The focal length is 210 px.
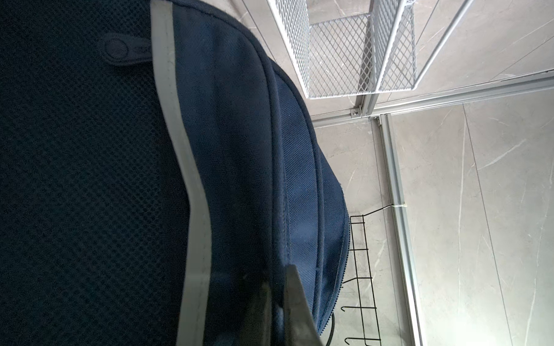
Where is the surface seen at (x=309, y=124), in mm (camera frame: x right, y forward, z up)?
(19, 121, 27)

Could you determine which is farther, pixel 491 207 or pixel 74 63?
pixel 491 207

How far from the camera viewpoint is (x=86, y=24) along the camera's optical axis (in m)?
0.084

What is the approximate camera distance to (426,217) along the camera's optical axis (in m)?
0.613

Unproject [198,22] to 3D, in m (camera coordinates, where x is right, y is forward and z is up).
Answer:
(-0.037, 0.096, 0.067)

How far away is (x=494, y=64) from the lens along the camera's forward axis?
1.544 feet

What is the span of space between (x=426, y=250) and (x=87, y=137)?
0.765m

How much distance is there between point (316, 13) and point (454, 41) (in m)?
0.294

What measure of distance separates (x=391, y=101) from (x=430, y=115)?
122 millimetres

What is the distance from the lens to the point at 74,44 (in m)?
0.082

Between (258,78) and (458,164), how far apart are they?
738 millimetres

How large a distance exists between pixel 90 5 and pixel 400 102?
0.729 metres

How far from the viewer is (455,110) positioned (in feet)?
2.003

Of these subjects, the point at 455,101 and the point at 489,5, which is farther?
the point at 455,101

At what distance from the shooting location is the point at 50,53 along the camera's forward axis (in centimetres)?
7.9

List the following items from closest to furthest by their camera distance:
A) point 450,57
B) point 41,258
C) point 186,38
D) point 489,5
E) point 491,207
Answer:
point 41,258, point 186,38, point 489,5, point 450,57, point 491,207

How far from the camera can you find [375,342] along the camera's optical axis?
63.0 centimetres

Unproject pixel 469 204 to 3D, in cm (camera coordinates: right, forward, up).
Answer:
(54.5, 58.5, -8.1)

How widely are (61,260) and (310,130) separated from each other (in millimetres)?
116

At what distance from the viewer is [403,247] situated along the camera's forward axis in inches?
23.92

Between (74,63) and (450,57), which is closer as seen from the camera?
(74,63)

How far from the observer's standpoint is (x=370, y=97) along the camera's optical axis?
0.526 metres

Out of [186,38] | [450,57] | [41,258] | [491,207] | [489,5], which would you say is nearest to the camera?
[41,258]
